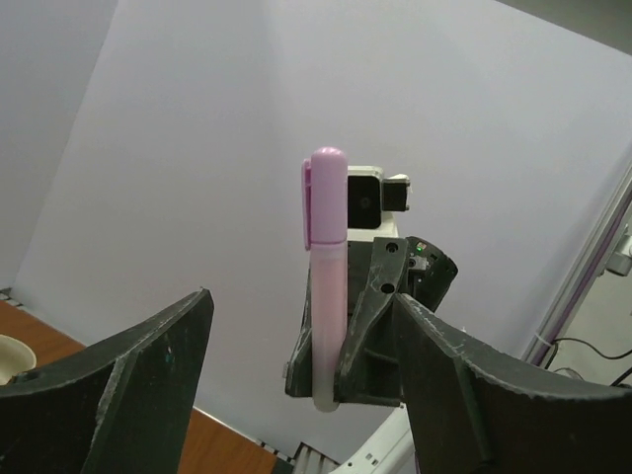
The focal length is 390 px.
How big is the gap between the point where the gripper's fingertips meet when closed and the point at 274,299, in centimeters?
63.9

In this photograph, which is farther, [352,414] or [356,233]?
[352,414]

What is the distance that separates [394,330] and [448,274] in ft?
0.656

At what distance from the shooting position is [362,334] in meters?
0.184

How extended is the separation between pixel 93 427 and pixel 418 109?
729mm

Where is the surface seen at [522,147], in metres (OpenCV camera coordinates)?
(0.359, -0.166, 0.683)

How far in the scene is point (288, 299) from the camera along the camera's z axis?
769 mm

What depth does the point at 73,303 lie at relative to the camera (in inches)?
33.44

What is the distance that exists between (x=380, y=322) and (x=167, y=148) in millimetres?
721

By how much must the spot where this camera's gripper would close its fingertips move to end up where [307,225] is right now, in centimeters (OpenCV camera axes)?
(0.2, -3.1, 1.8)

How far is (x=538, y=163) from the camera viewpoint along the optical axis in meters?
0.680

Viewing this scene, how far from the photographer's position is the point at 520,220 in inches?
27.20

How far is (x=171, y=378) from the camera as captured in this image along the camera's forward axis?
107mm

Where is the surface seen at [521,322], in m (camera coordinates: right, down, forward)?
(0.366, 0.151, 0.701)

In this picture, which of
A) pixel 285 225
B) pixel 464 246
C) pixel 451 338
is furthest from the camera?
pixel 285 225

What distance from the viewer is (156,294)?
81.5 centimetres

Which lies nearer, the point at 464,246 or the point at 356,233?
the point at 356,233

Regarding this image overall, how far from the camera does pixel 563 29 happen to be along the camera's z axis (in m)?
0.663

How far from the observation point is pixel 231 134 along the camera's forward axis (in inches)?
30.25

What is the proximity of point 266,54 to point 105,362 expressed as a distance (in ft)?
2.542

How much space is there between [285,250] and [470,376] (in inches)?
27.37

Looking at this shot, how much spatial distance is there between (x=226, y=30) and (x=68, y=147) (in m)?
0.428

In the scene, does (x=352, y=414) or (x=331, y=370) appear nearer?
(x=331, y=370)

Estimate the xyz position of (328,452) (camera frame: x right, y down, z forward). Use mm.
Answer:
(12, 432, 778)

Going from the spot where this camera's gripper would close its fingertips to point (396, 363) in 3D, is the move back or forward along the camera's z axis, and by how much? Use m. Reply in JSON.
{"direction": "forward", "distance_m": 0.068}

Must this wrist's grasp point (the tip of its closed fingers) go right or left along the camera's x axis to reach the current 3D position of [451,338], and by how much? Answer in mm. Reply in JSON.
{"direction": "right", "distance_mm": 41}

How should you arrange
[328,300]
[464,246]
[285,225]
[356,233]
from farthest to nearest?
[285,225]
[464,246]
[356,233]
[328,300]
